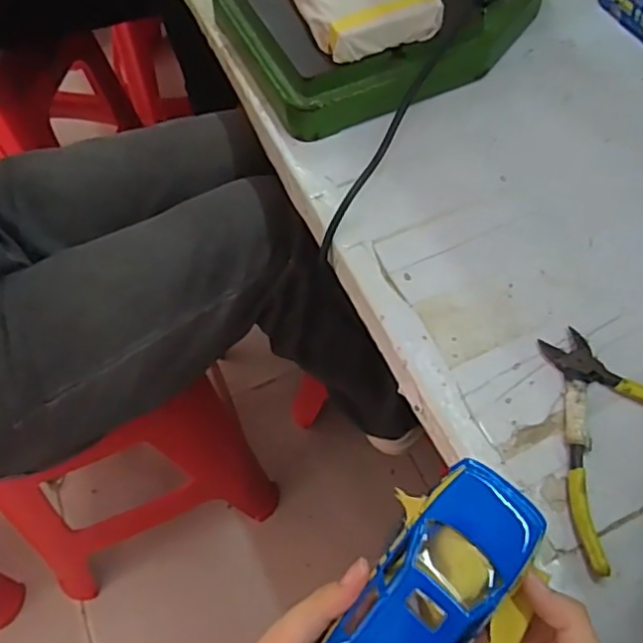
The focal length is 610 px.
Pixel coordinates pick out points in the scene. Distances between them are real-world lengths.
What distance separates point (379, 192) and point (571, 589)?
30.4 cm

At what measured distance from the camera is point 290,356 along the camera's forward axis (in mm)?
688

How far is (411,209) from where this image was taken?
477 millimetres

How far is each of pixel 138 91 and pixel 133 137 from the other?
91.0cm

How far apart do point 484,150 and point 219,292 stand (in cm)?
28.0

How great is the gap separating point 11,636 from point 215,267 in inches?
31.88

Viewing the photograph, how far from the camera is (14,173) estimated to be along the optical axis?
0.657 m

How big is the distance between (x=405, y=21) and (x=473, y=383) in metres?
0.297

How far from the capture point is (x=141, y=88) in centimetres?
146.3

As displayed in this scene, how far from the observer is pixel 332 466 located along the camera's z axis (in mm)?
1124

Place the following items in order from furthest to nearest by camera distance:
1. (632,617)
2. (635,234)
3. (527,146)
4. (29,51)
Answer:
1. (29,51)
2. (527,146)
3. (635,234)
4. (632,617)

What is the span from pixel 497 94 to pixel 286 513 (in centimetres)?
81.1

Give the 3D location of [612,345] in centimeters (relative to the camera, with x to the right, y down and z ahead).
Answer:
(19.8, 1.6, 41.1)

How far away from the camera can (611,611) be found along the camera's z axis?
33.7 centimetres

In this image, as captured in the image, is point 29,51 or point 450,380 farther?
point 29,51

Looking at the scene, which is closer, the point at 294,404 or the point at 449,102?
the point at 449,102

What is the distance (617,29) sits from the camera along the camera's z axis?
573 millimetres

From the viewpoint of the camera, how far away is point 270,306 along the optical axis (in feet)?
2.140

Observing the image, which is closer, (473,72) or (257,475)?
(473,72)

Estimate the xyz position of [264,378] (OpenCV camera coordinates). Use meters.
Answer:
(-0.115, 0.115, 1.258)

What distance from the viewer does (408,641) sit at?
0.264 metres

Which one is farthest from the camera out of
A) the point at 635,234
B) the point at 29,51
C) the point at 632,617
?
the point at 29,51

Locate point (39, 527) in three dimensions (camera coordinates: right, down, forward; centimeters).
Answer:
(-36.8, 26.8, 82.8)
